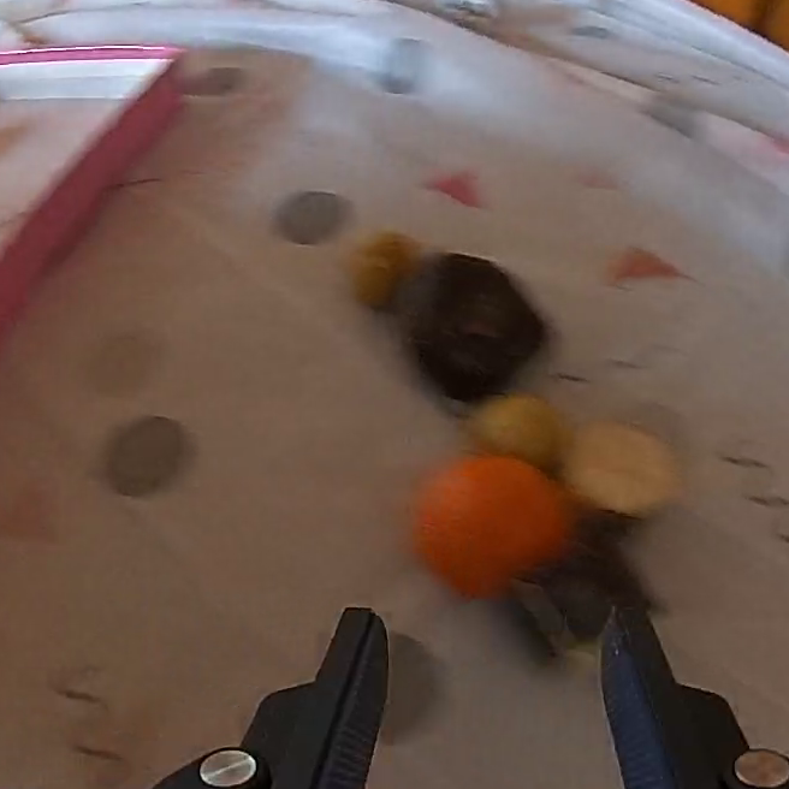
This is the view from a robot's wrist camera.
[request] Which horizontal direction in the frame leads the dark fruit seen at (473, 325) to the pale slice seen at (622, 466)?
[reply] Right.
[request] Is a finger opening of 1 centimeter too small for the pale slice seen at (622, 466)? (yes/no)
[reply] Yes.
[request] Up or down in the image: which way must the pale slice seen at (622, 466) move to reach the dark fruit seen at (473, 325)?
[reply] Up.
